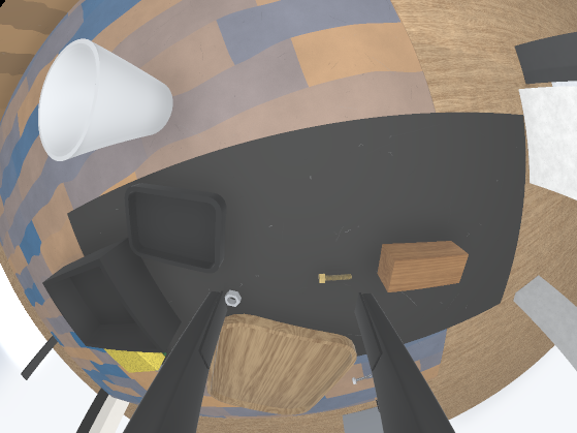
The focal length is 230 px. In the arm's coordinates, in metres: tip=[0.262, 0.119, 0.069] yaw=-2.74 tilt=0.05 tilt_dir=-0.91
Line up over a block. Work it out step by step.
Block: at (420, 265)
Where the gripper would land: (293, 222)
Error right in the picture ≈ 0.119 m
Error up in the picture ≈ -0.028 m
Picture right, in the arm's axes = (cos(yaw), sin(yaw)) = (cos(-2.74), sin(-2.74)) = (-0.920, -0.391)
Picture up, in the arm's axes = (-sin(yaw), cos(yaw)) = (0.391, -0.920)
Move = error right × picture right + error up × picture up = 0.119 × (-0.920, -0.391) + (-0.028) × (0.391, -0.920) = (-0.120, -0.021) m
Goal = tip + move = (0.262, 0.119) + (-0.120, -0.021) = (0.142, 0.098) m
Distance to move = √((-0.120)² + (-0.021)²) = 0.122 m
Lined up before moving (within 0.02 m)? 0.122 ≥ 0.02, so no
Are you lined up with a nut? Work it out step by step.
Nut: at (232, 301)
Where the gripper would land: (293, 222)
Error right in the picture ≈ -0.067 m
Error up in the picture ≈ -0.094 m
Picture right, in the arm's axes = (cos(yaw), sin(yaw)) = (cos(-2.74), sin(-2.74)) = (-0.920, -0.391)
Picture up, in the arm's axes = (-sin(yaw), cos(yaw)) = (0.391, -0.920)
Move = error right × picture right + error up × picture up = -0.067 × (-0.920, -0.391) + (-0.094) × (0.391, -0.920) = (0.025, 0.113) m
Goal = tip + move = (0.262, 0.119) + (0.025, 0.113) = (0.287, 0.232) m
Distance to move = √(0.025² + 0.113²) = 0.116 m
Lined up (within 0.02 m)? 0.116 ≥ 0.02, so no
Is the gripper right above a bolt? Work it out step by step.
Bolt: at (332, 277)
Where the gripper would land: (293, 222)
Error right in the picture ≈ 0.040 m
Error up in the picture ≈ -0.056 m
Picture right, in the arm's axes = (cos(yaw), sin(yaw)) = (cos(-2.74), sin(-2.74)) = (-0.920, -0.391)
Picture up, in the arm's axes = (-sin(yaw), cos(yaw)) = (0.391, -0.920)
Move = error right × picture right + error up × picture up = 0.040 × (-0.920, -0.391) + (-0.056) × (0.391, -0.920) = (-0.059, 0.036) m
Goal = tip + move = (0.262, 0.119) + (-0.059, 0.036) = (0.203, 0.155) m
Distance to move = √((-0.059)² + 0.036²) = 0.069 m
Lined up (within 0.02 m)? 0.069 ≥ 0.02, so no
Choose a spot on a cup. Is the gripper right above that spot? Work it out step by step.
Cup: at (113, 106)
Where the gripper would land: (293, 222)
Error right in the picture ≈ -0.105 m
Error up in the picture ≈ 0.102 m
Picture right, in the arm's axes = (cos(yaw), sin(yaw)) = (cos(-2.74), sin(-2.74)) = (-0.920, -0.391)
Picture up, in the arm's axes = (-sin(yaw), cos(yaw)) = (0.391, -0.920)
Move = error right × picture right + error up × picture up = -0.105 × (-0.920, -0.391) + 0.102 × (0.391, -0.920) = (0.136, -0.053) m
Goal = tip + move = (0.262, 0.119) + (0.136, -0.053) = (0.398, 0.066) m
Distance to move = √(0.136² + (-0.053)²) = 0.146 m
Lined up (within 0.02 m)? 0.146 ≥ 0.02, so no
